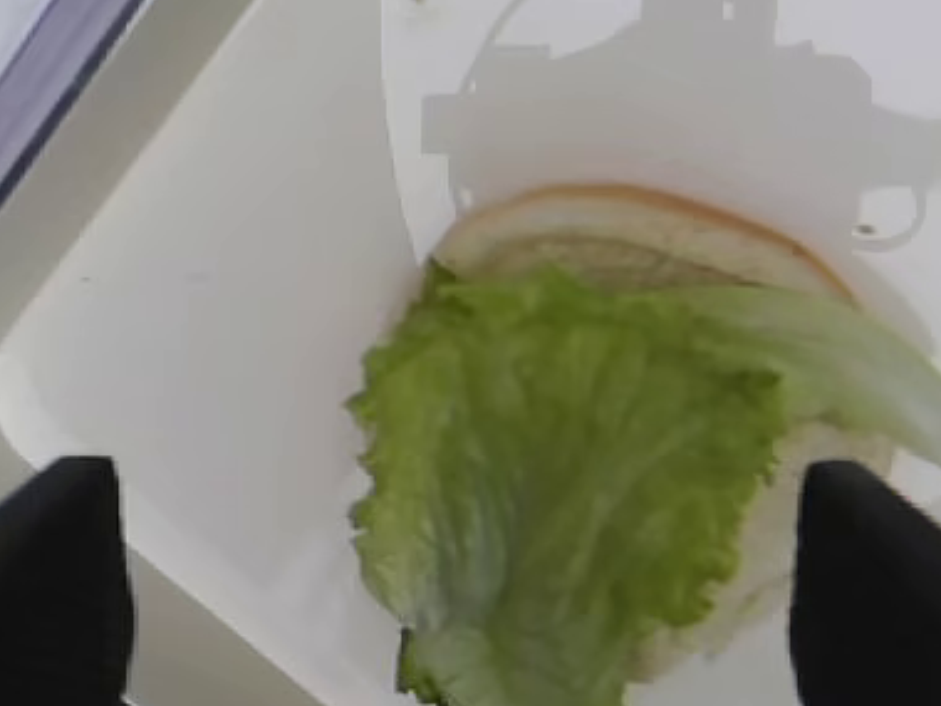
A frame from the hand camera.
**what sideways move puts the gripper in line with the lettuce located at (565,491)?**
0.6 in right

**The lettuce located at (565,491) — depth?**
7.2 in

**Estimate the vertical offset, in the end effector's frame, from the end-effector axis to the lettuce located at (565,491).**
1.2 in down

